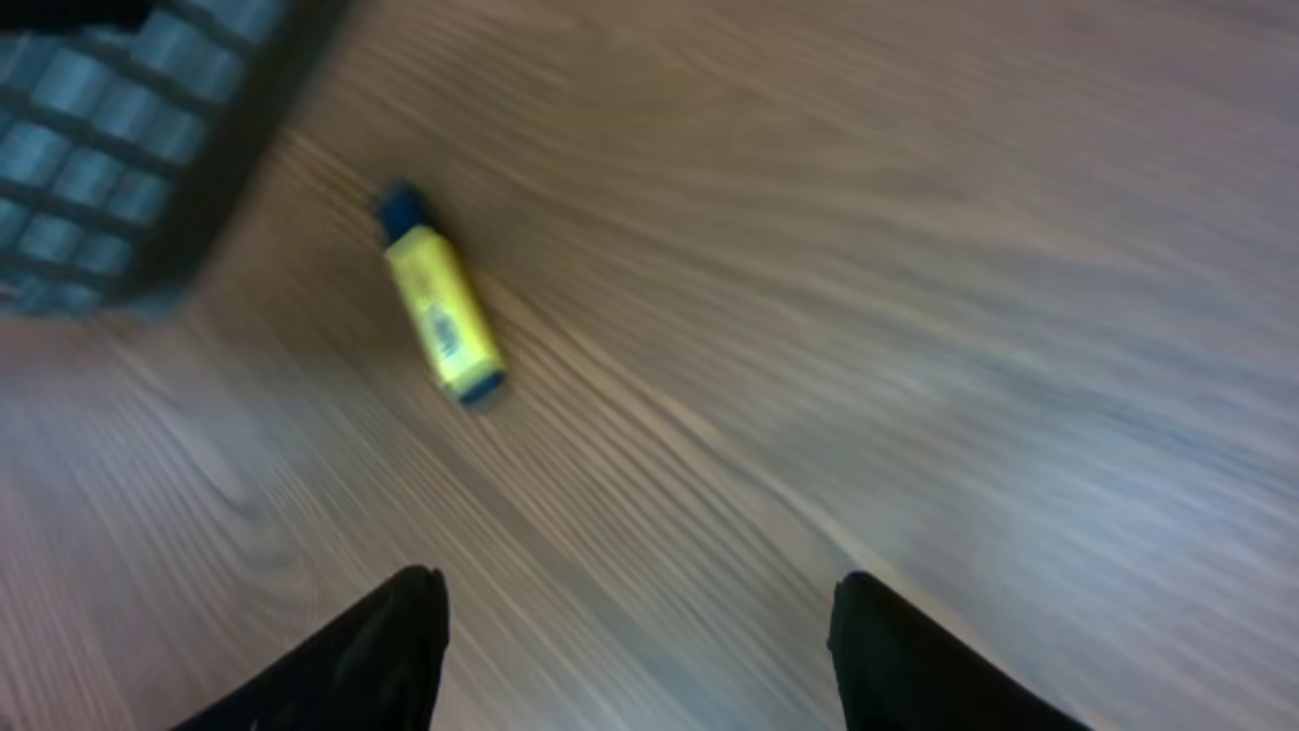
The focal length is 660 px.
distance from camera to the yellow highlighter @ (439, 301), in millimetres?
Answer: Around 283 millimetres.
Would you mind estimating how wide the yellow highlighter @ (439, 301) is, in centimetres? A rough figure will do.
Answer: Around 3 centimetres.
